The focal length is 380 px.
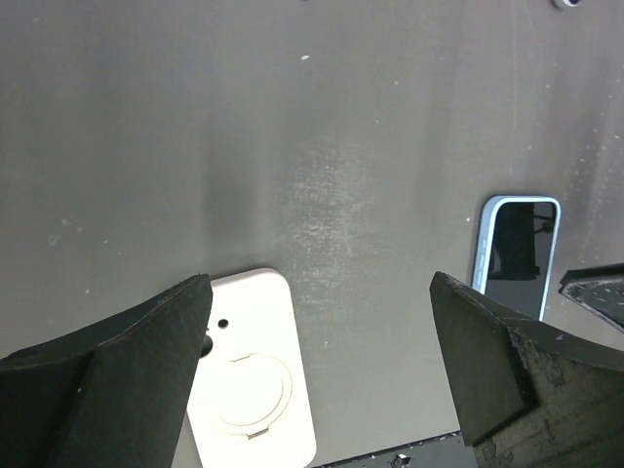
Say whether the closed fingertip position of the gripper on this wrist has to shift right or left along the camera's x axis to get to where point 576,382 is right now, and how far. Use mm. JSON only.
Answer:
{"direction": "right", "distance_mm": 43}

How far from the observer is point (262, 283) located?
22.7 cm

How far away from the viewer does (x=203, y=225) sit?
218mm

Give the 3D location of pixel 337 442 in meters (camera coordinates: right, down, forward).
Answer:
(0.016, 0.158, 0.289)

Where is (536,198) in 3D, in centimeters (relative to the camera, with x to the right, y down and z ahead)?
(17.4, -2.9, 29.9)

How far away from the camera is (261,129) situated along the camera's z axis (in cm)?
21.9

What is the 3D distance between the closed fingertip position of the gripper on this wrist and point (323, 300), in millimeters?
112

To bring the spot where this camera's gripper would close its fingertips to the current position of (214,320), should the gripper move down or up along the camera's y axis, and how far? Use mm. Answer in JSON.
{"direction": "down", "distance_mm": 30}

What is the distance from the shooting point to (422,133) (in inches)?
10.26

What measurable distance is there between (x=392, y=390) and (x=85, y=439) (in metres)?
0.263

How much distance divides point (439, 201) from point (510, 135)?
8.0 cm

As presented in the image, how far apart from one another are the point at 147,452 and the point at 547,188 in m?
0.338

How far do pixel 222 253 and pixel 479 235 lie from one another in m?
0.195

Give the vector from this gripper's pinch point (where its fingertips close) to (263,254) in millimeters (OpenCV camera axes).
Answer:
(-34, -7, 86)

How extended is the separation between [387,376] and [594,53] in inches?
12.17

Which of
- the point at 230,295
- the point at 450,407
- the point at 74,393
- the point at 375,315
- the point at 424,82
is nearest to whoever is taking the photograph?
the point at 74,393

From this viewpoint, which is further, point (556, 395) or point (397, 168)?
point (397, 168)

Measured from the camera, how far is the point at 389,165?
25.6cm

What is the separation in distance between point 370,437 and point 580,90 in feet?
1.081

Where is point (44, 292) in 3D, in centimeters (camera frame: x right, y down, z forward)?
(-14.1, 3.0, 19.5)

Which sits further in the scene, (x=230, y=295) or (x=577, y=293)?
(x=577, y=293)

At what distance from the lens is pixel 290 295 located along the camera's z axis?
0.779ft

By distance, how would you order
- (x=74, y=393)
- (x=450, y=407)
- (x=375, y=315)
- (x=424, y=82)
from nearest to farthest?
(x=74, y=393), (x=424, y=82), (x=375, y=315), (x=450, y=407)

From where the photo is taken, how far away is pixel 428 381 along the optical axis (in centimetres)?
31.1

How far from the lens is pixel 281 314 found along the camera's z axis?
23.7 cm

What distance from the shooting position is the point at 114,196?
19.8cm

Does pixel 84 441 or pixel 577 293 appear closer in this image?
pixel 84 441
